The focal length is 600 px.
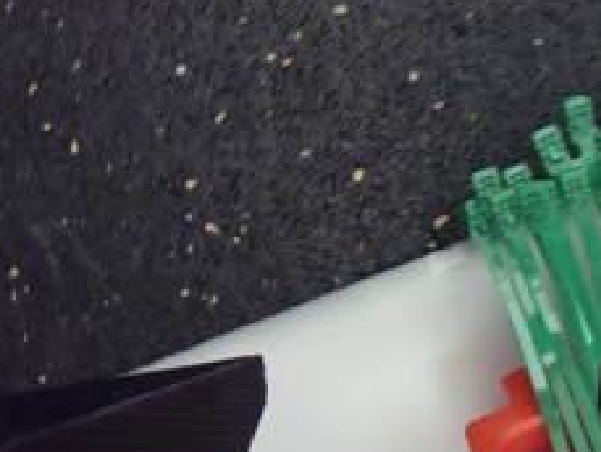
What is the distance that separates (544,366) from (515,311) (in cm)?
2.0

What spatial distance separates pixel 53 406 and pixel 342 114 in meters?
0.192

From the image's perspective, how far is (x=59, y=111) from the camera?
10.31 inches

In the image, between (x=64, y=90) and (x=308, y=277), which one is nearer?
(x=308, y=277)

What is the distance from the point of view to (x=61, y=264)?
0.848 feet

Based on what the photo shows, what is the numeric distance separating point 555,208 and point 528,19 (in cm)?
11.1

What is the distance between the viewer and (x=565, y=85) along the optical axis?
0.229m

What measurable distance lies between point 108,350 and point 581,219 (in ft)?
0.657

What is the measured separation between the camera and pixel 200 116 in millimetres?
251

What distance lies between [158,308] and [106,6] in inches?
5.54

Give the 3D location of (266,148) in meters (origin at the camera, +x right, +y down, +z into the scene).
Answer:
(-0.015, -0.032, 0.246)

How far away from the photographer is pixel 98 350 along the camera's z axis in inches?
10.01

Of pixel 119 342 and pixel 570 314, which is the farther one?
pixel 119 342

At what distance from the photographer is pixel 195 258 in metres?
0.249

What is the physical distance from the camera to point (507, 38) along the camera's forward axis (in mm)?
234

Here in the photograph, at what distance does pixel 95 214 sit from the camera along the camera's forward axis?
257 millimetres

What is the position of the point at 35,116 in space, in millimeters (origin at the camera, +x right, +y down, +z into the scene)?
(-129, -50, 264)

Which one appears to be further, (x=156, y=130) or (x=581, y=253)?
(x=156, y=130)

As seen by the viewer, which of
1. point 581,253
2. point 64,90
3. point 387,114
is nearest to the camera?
point 581,253

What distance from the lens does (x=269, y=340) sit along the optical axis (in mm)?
252

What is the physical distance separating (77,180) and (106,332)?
6.8cm

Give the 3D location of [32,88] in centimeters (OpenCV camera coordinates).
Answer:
(-13.3, -6.4, 26.5)

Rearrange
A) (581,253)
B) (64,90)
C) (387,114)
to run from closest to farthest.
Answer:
(581,253)
(387,114)
(64,90)
